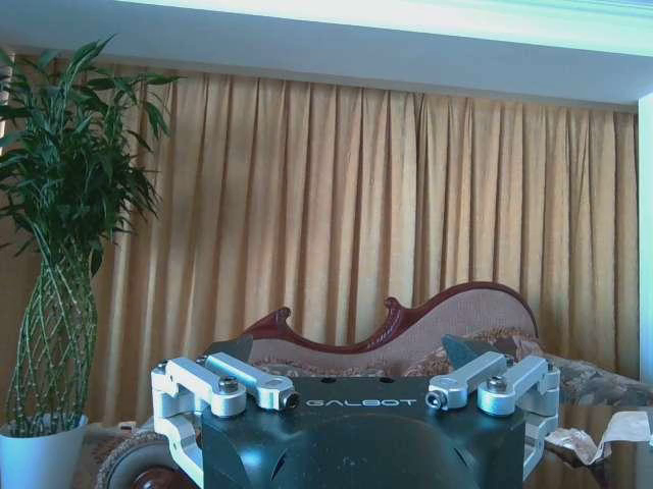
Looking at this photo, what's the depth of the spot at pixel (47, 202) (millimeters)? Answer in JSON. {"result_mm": 1727}
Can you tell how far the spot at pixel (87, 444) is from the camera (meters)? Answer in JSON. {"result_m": 2.327}
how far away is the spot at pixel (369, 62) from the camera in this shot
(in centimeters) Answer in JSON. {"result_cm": 227.3}
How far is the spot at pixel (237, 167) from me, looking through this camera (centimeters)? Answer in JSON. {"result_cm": 260.4}
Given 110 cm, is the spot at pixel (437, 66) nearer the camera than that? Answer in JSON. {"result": false}
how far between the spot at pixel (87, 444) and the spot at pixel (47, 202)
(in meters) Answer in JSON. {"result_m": 1.485}
